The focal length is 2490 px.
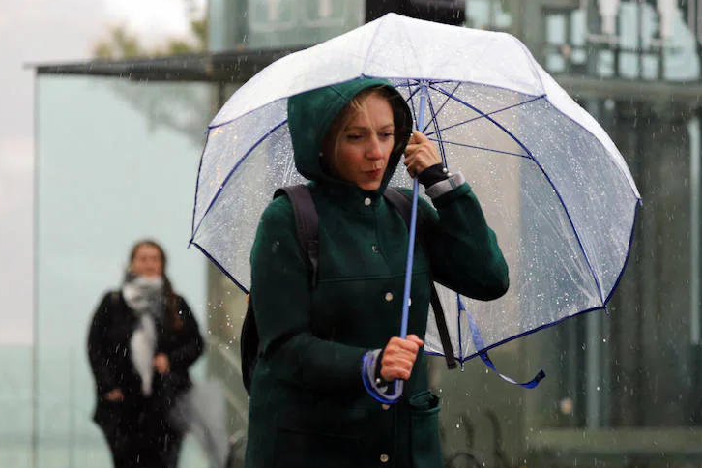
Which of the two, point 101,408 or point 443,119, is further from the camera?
point 101,408

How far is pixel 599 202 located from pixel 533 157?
221 millimetres

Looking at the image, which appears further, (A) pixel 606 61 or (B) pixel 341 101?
(A) pixel 606 61

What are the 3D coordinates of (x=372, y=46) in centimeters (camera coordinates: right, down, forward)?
(5, -43, 568)

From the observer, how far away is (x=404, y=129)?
6193mm

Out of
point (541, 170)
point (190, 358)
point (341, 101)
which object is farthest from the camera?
point (190, 358)

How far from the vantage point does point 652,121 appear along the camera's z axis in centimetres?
1857

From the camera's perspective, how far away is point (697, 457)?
18366 mm

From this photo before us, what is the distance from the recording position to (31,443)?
17290mm

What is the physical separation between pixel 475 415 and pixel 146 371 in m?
2.91

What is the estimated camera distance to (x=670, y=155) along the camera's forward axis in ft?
60.8

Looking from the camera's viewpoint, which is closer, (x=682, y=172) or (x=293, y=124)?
(x=293, y=124)

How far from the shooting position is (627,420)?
1830cm

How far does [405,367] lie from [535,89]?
0.76m

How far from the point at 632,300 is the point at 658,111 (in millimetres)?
1428

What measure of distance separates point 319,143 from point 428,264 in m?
0.48

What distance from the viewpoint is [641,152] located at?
18.5 m

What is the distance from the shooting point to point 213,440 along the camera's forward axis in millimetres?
16412

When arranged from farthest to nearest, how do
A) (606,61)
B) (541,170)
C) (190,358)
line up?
(606,61), (190,358), (541,170)

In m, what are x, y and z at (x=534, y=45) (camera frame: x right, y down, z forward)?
(1.29, -1.32, 17.55)

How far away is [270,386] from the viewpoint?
5.87 metres

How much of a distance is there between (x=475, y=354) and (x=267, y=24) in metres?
11.1

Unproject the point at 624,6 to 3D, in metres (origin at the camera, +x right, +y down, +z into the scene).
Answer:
(1.97, -1.64, 18.02)
